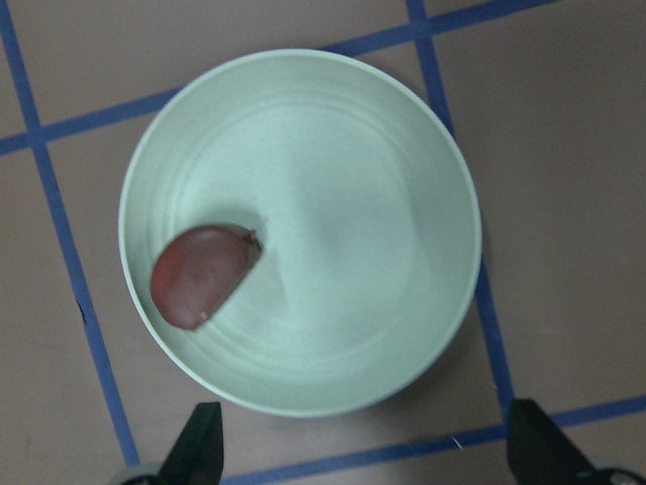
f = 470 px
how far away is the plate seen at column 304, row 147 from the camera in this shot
26.9 centimetres.

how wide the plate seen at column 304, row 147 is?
20.0 centimetres.

